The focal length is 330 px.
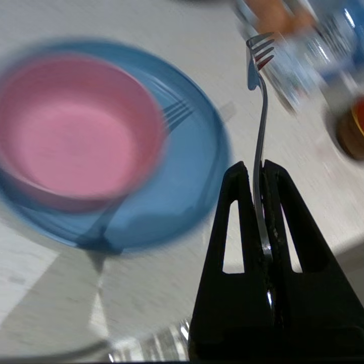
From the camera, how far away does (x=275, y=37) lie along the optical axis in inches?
18.71

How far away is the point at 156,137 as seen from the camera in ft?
1.000

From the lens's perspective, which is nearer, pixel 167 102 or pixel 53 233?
pixel 53 233

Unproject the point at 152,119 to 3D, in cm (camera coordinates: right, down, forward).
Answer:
(-2.6, -5.7, 31.1)

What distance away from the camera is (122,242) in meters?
0.284

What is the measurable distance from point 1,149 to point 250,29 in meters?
0.415

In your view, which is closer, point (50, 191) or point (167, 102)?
point (50, 191)

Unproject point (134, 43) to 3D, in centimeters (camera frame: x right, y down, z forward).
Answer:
(-5.5, -16.8, 41.0)

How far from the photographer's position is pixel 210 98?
1.344 ft

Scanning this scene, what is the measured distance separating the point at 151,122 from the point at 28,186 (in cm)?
11.5

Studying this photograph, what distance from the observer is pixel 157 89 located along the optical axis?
1.246ft

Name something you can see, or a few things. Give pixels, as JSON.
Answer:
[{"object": "plate", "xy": [193, 172]}, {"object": "fork", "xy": [261, 127]}]

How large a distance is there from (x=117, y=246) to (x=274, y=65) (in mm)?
341

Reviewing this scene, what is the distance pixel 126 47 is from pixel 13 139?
0.148m

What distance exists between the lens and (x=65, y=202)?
0.269 metres

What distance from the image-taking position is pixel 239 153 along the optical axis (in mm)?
378

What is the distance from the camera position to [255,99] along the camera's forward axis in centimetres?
44.1
